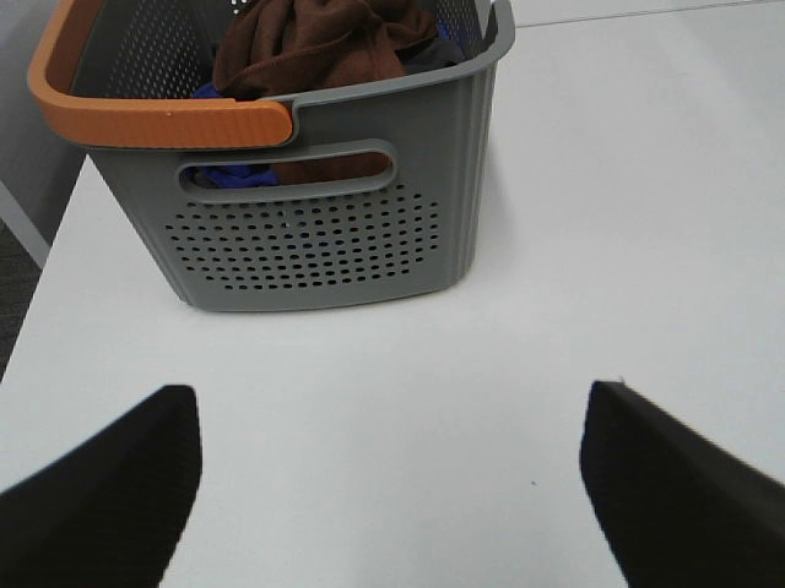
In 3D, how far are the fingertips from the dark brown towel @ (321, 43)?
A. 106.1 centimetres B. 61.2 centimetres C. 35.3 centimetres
C
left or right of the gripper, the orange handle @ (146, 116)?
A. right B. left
B
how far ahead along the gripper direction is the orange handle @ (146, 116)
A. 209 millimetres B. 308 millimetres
A
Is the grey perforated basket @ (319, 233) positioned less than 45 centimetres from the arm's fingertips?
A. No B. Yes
B
